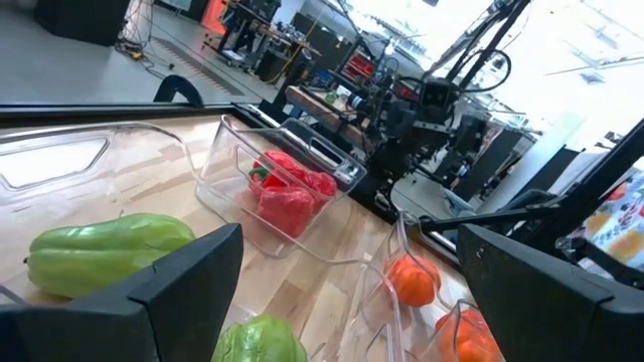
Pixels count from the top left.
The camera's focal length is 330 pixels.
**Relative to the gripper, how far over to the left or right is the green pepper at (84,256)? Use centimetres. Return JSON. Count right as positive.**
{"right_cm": -16.2}

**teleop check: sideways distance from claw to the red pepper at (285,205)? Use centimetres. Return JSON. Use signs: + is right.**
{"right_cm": -6.1}

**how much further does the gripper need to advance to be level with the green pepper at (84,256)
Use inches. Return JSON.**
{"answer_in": 3.1}

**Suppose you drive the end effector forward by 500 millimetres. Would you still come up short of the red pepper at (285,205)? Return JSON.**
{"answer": false}

